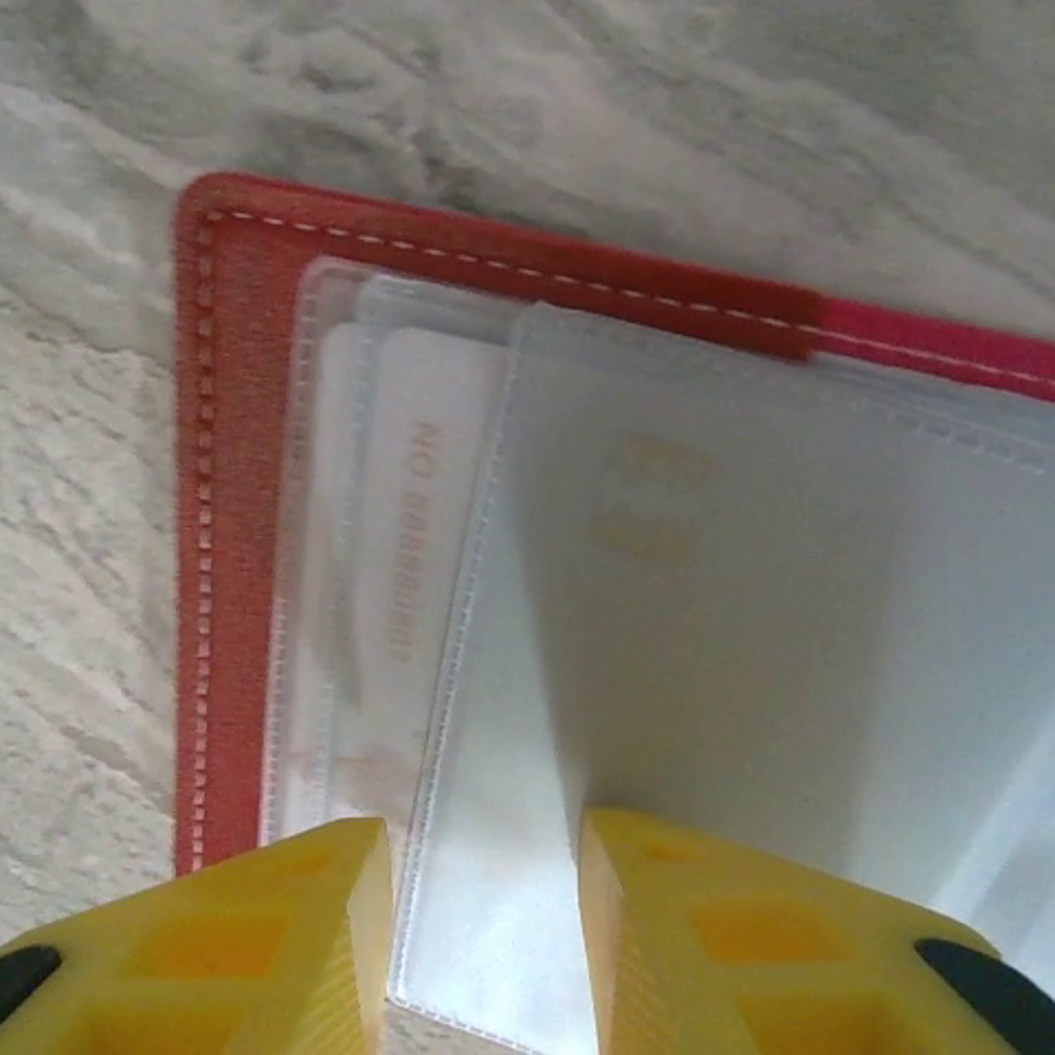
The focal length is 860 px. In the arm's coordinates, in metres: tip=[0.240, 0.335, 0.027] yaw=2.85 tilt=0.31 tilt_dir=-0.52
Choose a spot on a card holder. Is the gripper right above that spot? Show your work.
Card holder: at (829, 620)
Spot straight below the gripper: (505, 811)
Error right in the picture ≈ 0.032 m
Error up in the picture ≈ 0.028 m
Picture right, in the arm's axes = (cos(yaw), sin(yaw)) = (cos(2.85), sin(2.85)) = (-0.958, 0.287)
Picture up, in the arm's axes = (-sin(yaw), cos(yaw)) = (-0.287, -0.958)
Move = error right · picture right + error up · picture up = 0.032 · (-0.958, 0.287) + 0.028 · (-0.287, -0.958) = (-0.039, -0.018) m
Goal = tip + move = (0.240, 0.335) + (-0.039, -0.018) = (0.201, 0.317) m
Length of the move = √((-0.039)² + (-0.018)²) = 0.043 m
Lined up (within 0.02 m)? 0.043 ≥ 0.02, so no
